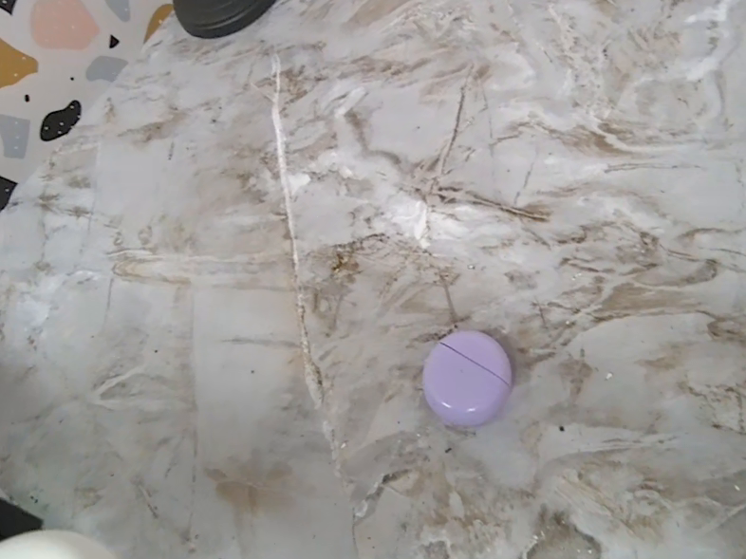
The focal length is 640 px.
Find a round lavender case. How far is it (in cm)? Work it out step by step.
Position in the image: (466, 366)
Edge pixels: (423, 378), (511, 378)
Size in the image = 511 - 423 = 88 px
True size ≈ 4.8 cm
Distance = focal length × true size / size in the image = 640 × 4.8 / 88 = 34.9 cm
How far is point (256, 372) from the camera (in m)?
0.412
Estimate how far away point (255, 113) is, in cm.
51.9
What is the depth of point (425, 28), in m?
0.502
